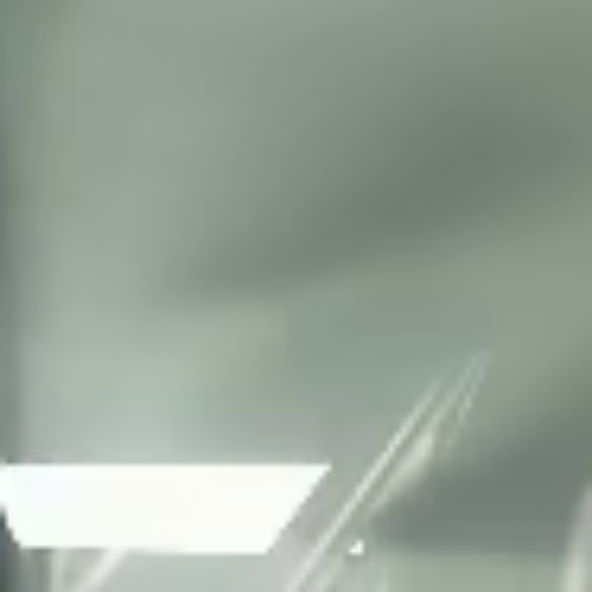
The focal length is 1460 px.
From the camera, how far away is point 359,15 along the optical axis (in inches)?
5.86

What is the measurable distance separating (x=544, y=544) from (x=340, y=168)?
5.1 cm

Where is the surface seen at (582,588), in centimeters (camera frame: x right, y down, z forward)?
(3.3, 3.4, 17.3)

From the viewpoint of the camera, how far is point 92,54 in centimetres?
16.4

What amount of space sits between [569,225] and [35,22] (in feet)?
0.21

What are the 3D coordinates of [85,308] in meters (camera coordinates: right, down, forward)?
(-0.027, 0.002, 0.185)

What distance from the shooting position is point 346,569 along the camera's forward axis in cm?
18.8

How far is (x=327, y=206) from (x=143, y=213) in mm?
24

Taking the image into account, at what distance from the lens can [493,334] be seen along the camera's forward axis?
0.529 feet

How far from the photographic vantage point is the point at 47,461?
0.665 ft

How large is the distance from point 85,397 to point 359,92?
0.06 meters

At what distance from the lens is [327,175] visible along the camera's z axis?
160mm

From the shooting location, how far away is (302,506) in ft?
0.61

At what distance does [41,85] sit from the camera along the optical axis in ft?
0.56

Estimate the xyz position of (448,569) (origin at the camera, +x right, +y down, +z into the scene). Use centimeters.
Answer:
(1.9, 3.3, 18.1)

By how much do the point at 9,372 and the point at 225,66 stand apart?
0.199 ft

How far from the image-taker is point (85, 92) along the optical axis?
167mm

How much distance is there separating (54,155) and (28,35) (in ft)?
0.05
